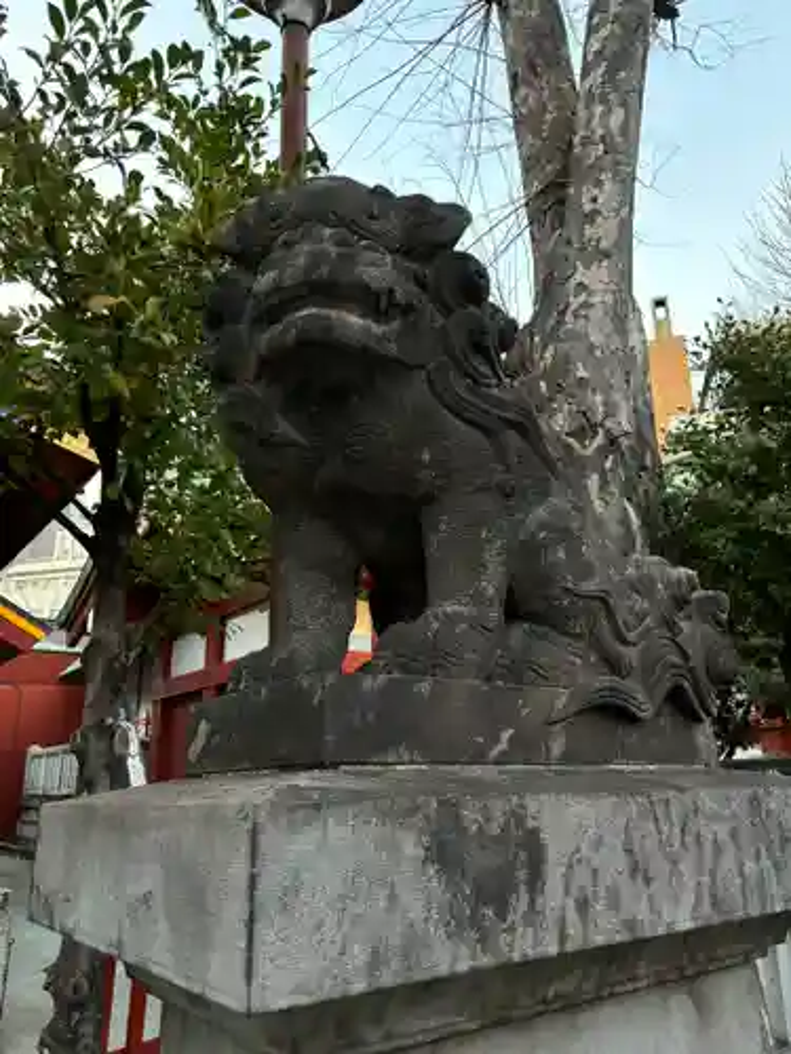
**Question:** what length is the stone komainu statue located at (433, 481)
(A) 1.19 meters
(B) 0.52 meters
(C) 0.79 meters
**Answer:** (A)

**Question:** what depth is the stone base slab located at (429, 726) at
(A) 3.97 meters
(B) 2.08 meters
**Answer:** (B)

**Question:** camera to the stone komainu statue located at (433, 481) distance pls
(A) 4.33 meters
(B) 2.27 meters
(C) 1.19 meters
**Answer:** (B)

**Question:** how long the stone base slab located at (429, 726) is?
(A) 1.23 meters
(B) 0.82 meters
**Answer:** (B)

